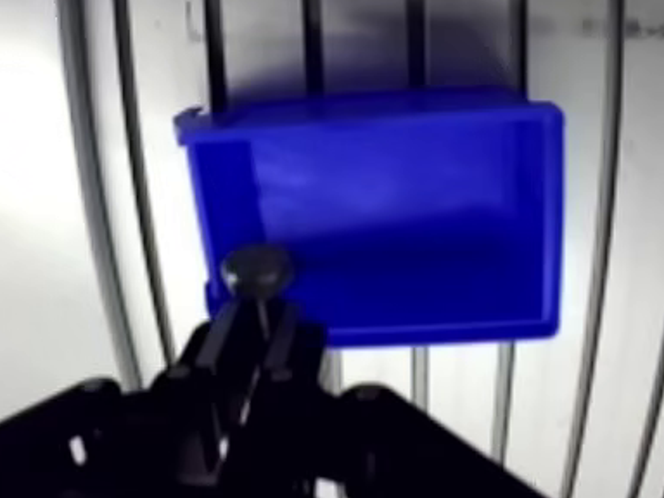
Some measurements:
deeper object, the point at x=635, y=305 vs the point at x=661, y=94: the point at x=635, y=305
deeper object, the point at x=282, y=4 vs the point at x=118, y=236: the point at x=118, y=236
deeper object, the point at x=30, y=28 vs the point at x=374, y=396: the point at x=30, y=28
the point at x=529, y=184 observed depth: 29.0 centimetres
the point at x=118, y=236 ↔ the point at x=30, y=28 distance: 12.7 centimetres
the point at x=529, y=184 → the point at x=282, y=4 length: 14.6 centimetres
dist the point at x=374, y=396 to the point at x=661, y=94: 26.0 centimetres
